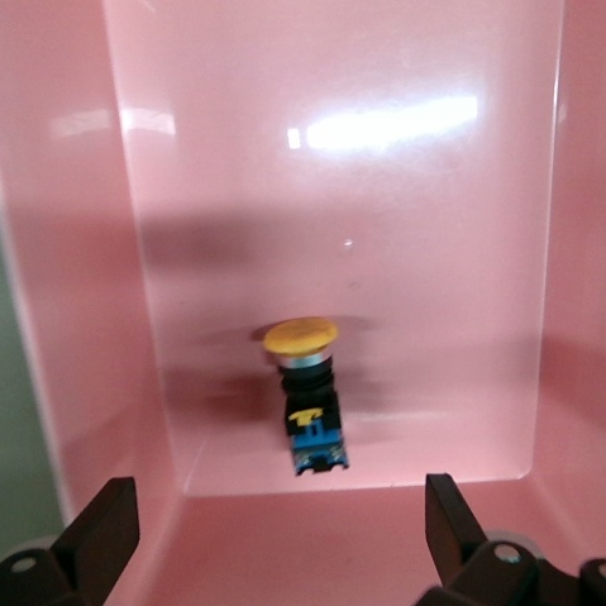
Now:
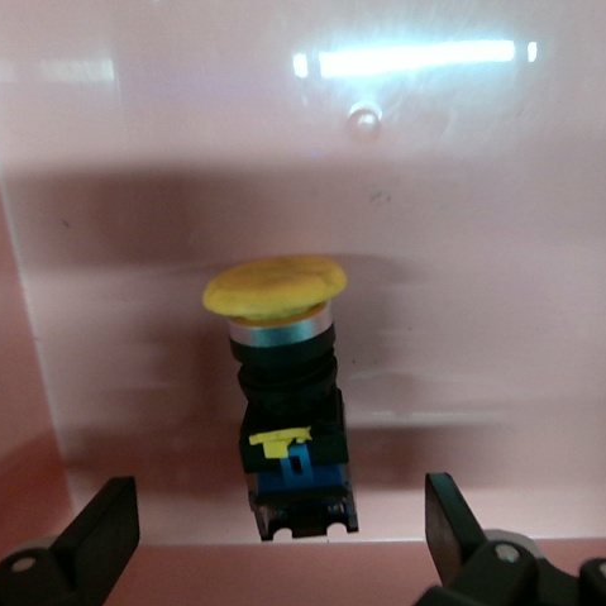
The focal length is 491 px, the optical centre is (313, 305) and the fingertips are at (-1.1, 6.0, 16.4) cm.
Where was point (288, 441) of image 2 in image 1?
[310, 416]
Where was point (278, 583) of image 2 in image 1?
[304, 511]
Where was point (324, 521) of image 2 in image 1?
[330, 464]
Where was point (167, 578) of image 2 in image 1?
[236, 511]
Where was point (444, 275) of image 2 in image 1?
[392, 325]
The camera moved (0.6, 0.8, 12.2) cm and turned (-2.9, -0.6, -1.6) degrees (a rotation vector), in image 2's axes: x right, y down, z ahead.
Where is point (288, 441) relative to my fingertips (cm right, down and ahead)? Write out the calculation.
Same point in image 1: (310, 416)
Lens distortion: small
With the camera's turn undone = (310, 416) rotated by (2.9, 0.6, 1.6) degrees = (312, 390)
Shift in y = 390 - 441 = -51 px
Pixels from centre = 390 - 305 = 85 px
Depth = (focal length * move down - pixels from centre * move ahead) / shift = (491 * 0.8 - 85 * 12.2) / (-51) = (392.8 - 1037) / (-51) = -644.2 / (-51) = 12.6 cm
Right of the camera = (x - centre x) * depth / focal length = (288 - 313) * 12.6 / 491 = -0.6 cm
Down from the camera = (y - centre y) * depth / focal length = (441 - 305) * 12.6 / 491 = 3.5 cm
Offset = (right, down, depth) - fingertips = (-0.6, 3.5, 12.6) - (-1.1, 6.0, 16.4) = (0.5, -2.5, -3.8) cm
Between the fingers? no
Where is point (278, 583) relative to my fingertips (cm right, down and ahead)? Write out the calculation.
Same point in image 1: (304, 511)
Lens distortion: small
With the camera's turn undone = (304, 511) rotated by (2.9, 0.6, 1.6) degrees = (304, 482)
Shift in y = 482 - 583 = -101 px
Pixels from centre = 482 - 305 = 177 px
Depth = (focal length * move down - pixels from centre * move ahead) / shift = (491 * 0.8 - 177 * 12.2) / (-101) = (392.8 - 2159.4) / (-101) = -1766.6 / (-101) = 17.5 cm
Right of the camera = (x - centre x) * depth / focal length = (278 - 313) * 17.5 / 491 = -1.2 cm
Down from the camera = (y - centre y) * depth / focal length = (583 - 305) * 17.5 / 491 = 9.9 cm
Offset = (right, down, depth) - fingertips = (-1.2, 9.9, 17.5) - (-1.1, 6.0, 16.4) = (-0.1, 3.9, 1.1) cm
Between the fingers? no
